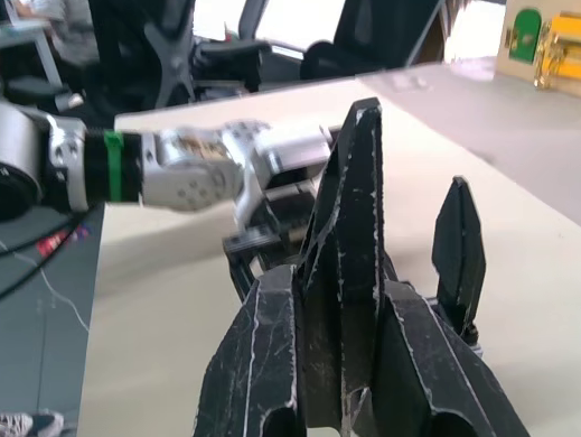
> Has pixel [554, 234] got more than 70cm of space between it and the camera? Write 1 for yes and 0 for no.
0
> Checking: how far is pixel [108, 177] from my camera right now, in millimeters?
322mm
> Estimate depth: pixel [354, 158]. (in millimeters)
74mm
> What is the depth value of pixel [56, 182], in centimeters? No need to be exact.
31cm
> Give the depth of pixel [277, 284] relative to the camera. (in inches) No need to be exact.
3in
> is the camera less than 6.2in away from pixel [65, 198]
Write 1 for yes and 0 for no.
0
